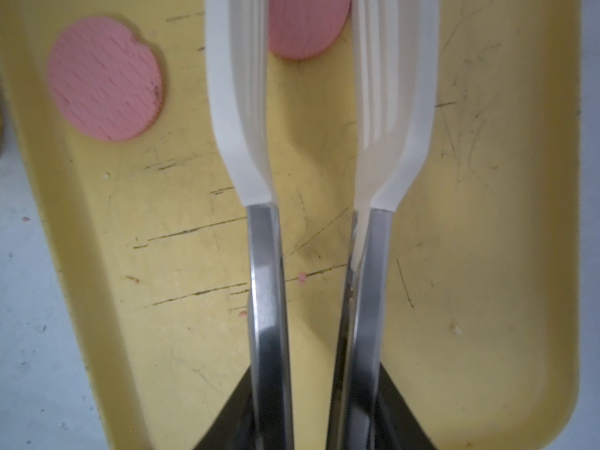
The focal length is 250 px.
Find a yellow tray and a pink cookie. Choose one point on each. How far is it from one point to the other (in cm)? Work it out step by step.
Yellow tray: pixel (144, 213), depth ≈ 11.2 cm
Pink cookie: pixel (104, 72), depth ≈ 10.1 cm
Difference in the image plane ≈ 5.3 cm
Depth difference = 11.2 - 10.1 = 1.1 cm
Distance = √(difference in the image plane² + depth difference²) = √(5.3² + 1.1²) = 5.4 cm
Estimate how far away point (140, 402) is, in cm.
12.5
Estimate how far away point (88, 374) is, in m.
0.11
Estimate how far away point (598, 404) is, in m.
0.14
